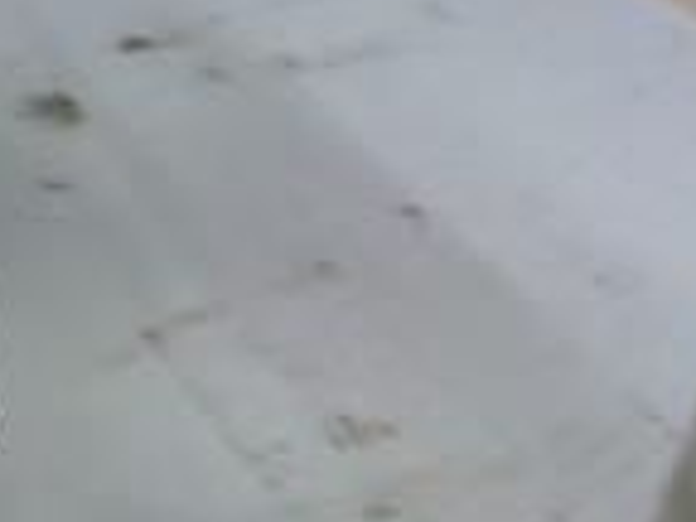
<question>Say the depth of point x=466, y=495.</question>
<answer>Approximately 30.1 cm.</answer>
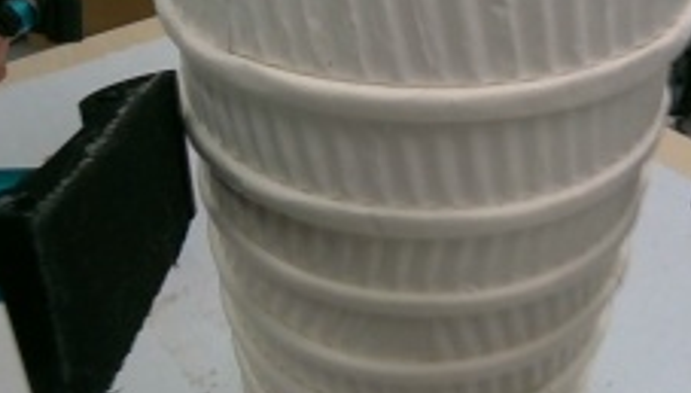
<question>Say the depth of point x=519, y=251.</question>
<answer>Approximately 10.9 cm.</answer>
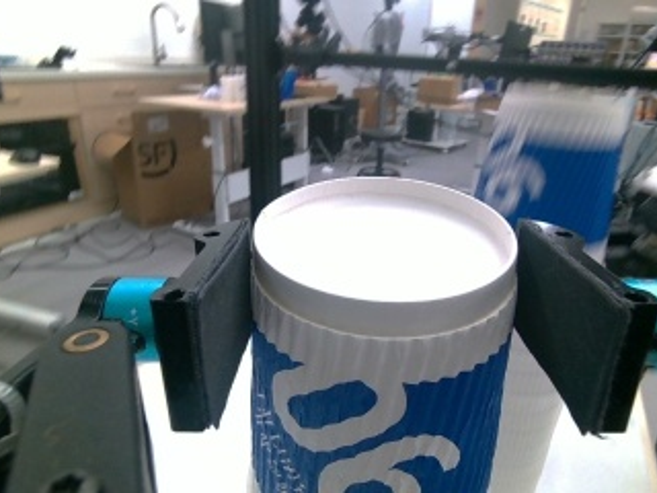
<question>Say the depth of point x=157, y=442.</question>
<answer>Approximately 45.3 cm.</answer>
